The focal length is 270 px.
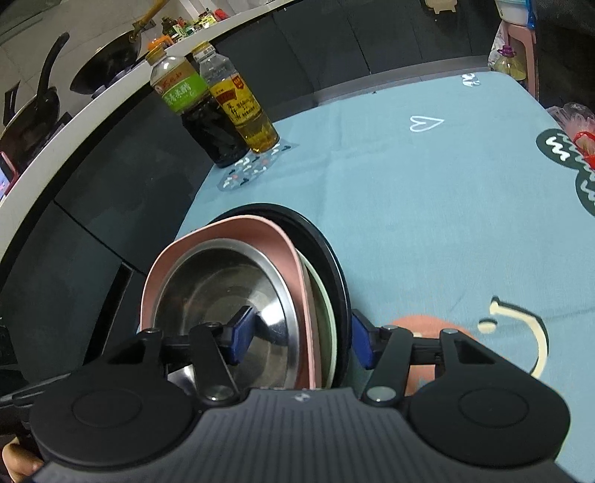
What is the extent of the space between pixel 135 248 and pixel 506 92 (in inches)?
27.63

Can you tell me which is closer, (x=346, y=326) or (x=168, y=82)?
(x=346, y=326)

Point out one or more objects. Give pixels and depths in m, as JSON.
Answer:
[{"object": "steel bowl", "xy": [227, 293], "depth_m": 0.176}]

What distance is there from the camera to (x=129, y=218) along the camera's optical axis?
466mm

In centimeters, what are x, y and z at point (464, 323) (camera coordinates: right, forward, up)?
(12.0, 17.0, -5.6)

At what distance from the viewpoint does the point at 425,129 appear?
0.310 metres

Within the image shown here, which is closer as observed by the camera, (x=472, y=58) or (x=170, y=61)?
(x=170, y=61)

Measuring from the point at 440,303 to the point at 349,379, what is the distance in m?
0.090

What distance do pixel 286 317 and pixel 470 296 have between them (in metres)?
0.146

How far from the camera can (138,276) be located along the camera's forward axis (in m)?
0.471

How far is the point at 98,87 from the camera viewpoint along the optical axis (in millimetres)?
633

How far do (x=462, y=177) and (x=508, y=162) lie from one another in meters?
0.061

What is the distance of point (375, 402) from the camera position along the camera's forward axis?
0.054 m

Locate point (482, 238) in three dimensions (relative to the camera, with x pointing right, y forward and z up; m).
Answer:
(0.156, 0.199, 0.007)

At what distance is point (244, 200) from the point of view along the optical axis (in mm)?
394

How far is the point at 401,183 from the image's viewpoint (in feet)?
0.907

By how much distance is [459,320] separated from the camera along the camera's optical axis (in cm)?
17.4
